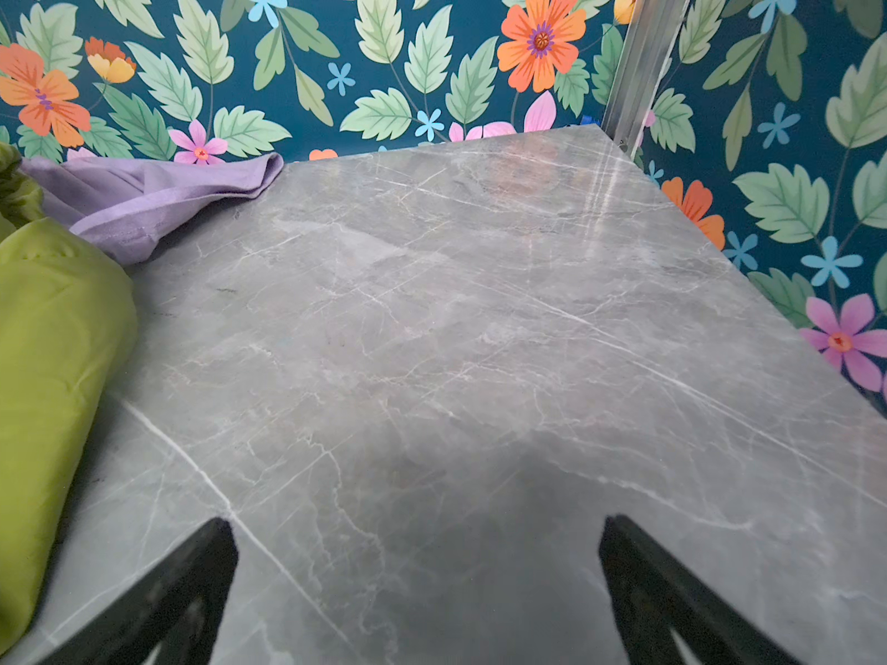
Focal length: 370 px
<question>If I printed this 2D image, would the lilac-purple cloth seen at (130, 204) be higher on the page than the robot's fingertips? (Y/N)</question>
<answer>Y</answer>
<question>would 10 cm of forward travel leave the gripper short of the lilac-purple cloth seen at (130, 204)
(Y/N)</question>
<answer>Y</answer>
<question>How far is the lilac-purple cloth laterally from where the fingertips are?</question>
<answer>20.8 cm left</answer>
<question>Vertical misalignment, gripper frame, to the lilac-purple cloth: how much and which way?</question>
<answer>3.6 cm up</answer>
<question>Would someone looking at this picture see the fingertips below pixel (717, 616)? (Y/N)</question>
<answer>N</answer>
